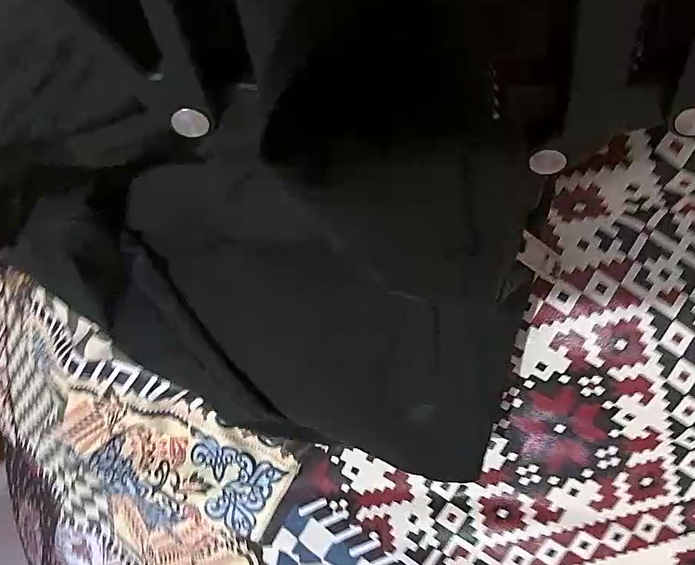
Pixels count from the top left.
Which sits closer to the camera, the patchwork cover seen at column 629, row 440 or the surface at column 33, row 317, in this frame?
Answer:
the patchwork cover seen at column 629, row 440
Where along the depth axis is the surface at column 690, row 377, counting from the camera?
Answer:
132 mm
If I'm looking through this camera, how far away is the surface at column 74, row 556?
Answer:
361 mm
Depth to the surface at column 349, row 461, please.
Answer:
191 mm
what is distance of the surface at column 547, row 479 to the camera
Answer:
158 mm
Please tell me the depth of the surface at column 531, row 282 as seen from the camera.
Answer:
152 mm
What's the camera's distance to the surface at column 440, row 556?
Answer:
169 mm
